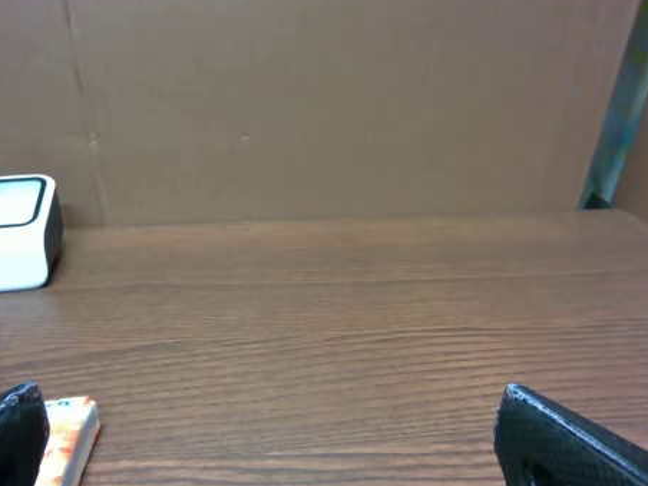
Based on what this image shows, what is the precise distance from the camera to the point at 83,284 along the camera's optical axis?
46.6cm

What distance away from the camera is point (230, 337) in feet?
1.317

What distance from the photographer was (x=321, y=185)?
2.052 ft

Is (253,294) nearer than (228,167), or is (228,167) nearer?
(253,294)

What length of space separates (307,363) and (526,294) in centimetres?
24.7

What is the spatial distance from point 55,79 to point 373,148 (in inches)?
15.67

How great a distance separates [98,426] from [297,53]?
443mm

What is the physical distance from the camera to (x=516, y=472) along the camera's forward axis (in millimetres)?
92

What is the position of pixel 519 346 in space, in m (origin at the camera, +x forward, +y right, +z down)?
(0.416, 0.164, 0.087)

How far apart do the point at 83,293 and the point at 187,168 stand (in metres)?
0.210

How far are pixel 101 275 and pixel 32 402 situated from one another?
439 mm

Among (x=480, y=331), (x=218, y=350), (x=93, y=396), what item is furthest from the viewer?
(x=480, y=331)

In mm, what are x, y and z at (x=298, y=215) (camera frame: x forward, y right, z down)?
(640, -36, -37)

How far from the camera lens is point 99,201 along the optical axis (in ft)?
1.919

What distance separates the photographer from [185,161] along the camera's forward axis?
1.904 ft

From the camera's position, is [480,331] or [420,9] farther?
[420,9]

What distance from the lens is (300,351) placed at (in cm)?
39.2

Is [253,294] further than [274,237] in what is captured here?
No

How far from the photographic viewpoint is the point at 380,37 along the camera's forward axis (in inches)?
21.78

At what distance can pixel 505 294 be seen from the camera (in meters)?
0.490

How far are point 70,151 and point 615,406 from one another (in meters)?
0.606

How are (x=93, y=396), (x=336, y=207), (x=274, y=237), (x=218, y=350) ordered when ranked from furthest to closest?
(x=336, y=207) > (x=274, y=237) > (x=218, y=350) > (x=93, y=396)

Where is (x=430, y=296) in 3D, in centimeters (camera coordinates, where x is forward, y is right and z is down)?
(48.0, 10.4, 5.3)
